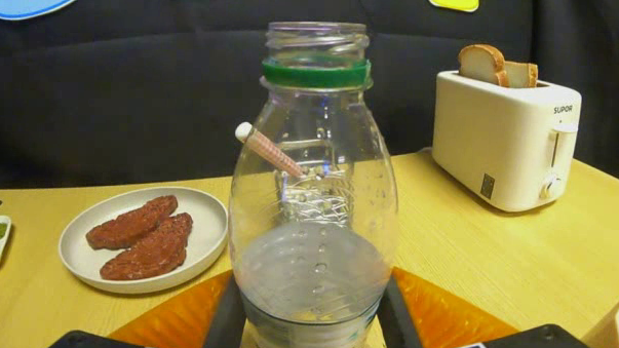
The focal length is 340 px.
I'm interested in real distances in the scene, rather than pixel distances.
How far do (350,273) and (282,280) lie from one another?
0.021 m

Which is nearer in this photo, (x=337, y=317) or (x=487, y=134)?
(x=337, y=317)

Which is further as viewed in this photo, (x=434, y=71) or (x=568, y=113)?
(x=434, y=71)

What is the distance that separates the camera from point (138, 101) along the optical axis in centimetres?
47.5

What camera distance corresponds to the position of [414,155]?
0.568 meters

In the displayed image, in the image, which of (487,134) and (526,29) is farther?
(526,29)

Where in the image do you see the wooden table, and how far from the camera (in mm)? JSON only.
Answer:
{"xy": [534, 246], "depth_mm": 291}

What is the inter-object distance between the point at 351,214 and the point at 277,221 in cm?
2.1

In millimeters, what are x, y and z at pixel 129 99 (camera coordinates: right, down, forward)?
(-288, -129, 469)

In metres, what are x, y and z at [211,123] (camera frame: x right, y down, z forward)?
(-0.160, -0.091, 0.527)

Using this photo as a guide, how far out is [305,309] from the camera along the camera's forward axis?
10.5 centimetres

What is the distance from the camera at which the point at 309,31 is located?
81 mm

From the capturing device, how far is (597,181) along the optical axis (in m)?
0.395

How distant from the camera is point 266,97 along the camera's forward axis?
1.755 feet

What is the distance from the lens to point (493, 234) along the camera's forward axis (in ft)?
1.077

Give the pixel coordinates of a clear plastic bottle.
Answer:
(313, 195)

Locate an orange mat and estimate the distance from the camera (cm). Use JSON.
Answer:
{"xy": [169, 320], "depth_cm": 10.2}

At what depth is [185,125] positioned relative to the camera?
0.515 meters

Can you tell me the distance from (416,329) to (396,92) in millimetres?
582

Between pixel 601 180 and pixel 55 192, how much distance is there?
907mm
